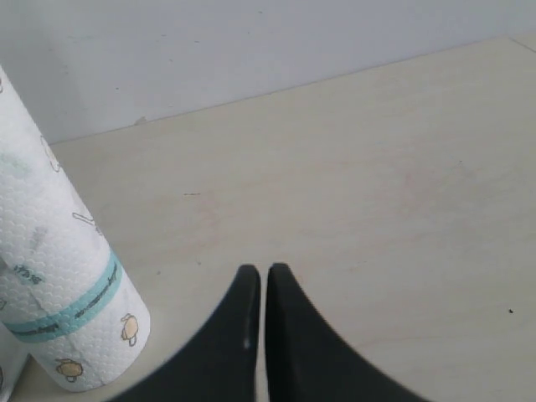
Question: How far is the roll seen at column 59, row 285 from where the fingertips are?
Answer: ~7.6 in.

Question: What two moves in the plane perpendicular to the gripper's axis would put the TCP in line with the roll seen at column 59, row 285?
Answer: Left: 5.0 in; down: 3.1 in.

